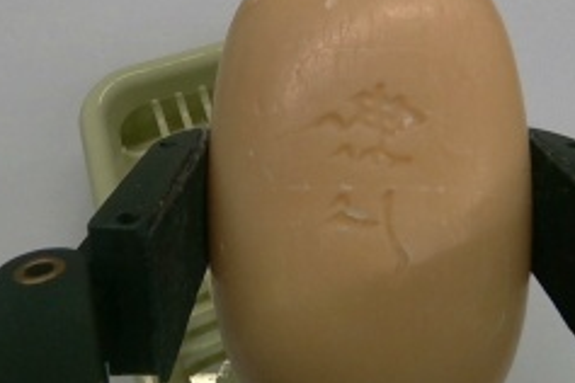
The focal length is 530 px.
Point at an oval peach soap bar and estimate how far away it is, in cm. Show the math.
Position in the image: (369, 168)
Opposite edges: (209, 184), (527, 184)
Apparent size = 527 − 209 = 318 px
Physical size ≈ 5.1 cm
Depth = focal length × physical size / apparent size = 530 × 5.1 / 318 = 8.5 cm
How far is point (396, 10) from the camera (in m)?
0.082
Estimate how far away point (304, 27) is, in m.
0.082
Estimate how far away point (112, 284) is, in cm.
6.8
